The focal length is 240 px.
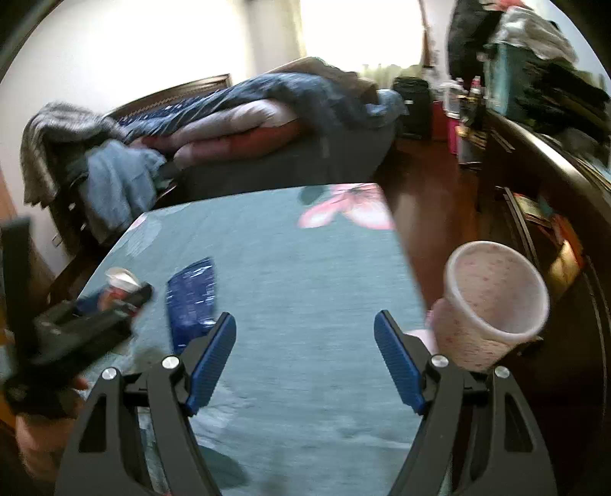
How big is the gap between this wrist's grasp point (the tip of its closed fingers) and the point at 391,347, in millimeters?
53

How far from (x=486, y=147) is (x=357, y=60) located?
2244mm

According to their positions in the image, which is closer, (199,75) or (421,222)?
(421,222)

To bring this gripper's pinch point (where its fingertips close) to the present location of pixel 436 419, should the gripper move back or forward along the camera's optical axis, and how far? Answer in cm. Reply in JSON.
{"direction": "back", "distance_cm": 8.4}

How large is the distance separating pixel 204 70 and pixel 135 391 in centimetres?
318.6

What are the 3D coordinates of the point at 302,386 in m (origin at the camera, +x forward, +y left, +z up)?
(0.170, 0.003, -0.109)

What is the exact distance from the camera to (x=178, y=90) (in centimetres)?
178.5

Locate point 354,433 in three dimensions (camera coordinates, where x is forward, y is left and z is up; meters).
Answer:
(0.133, -0.036, -0.134)

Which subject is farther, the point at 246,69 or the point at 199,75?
the point at 246,69

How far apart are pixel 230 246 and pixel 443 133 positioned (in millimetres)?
2751

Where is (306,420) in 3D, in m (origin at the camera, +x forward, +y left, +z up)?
(0.147, 0.000, -0.128)

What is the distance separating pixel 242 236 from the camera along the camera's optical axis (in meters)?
0.343

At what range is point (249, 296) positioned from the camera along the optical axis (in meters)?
0.252

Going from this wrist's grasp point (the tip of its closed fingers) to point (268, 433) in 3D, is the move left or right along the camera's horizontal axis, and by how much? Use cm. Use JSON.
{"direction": "left", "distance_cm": 3.1}

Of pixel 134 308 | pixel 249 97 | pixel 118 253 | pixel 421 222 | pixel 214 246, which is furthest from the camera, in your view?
pixel 421 222

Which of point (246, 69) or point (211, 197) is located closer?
point (211, 197)

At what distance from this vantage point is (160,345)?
0.694 ft

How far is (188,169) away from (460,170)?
6.431 feet

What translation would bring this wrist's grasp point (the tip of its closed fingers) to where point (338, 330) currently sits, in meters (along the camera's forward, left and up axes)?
(0.077, -0.028, -0.034)

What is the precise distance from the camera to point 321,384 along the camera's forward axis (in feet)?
0.558

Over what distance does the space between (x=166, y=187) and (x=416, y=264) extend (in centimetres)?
110.4

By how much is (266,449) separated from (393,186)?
1.592 meters

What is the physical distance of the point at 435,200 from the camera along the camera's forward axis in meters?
1.290

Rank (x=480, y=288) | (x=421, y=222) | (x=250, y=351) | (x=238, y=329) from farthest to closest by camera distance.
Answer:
(x=421, y=222) > (x=480, y=288) > (x=238, y=329) > (x=250, y=351)

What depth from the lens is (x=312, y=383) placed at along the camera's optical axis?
0.561ft

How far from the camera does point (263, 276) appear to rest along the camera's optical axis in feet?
0.901

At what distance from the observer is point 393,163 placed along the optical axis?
1765mm
